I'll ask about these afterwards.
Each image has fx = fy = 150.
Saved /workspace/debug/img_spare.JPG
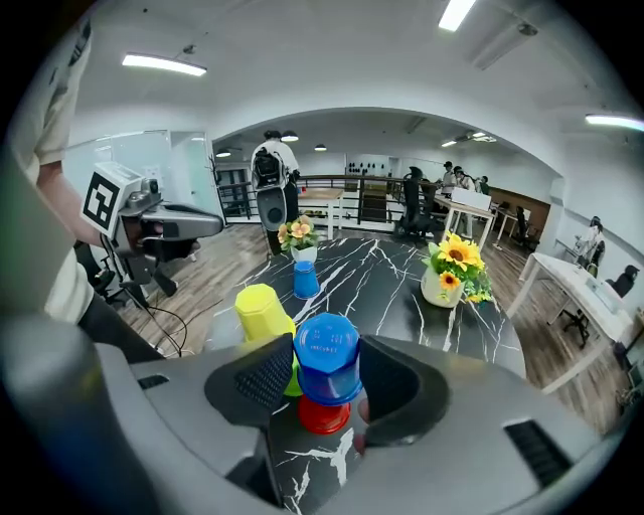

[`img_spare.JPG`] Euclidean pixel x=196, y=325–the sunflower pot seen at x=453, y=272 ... 69 inches.
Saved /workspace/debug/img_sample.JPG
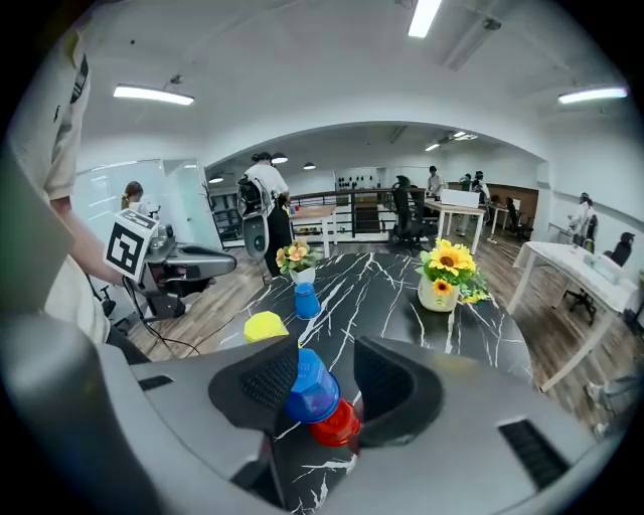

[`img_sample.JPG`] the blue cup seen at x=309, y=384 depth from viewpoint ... 4 inches.
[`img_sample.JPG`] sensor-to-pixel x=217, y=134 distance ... 95 inches.
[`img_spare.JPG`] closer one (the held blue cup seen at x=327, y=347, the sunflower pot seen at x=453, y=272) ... The held blue cup.
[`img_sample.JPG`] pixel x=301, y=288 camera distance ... 15 inches.
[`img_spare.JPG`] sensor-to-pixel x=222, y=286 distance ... 62 inches.
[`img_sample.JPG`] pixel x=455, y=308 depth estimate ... 13 inches.
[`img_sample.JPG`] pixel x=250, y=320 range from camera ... 7 inches.
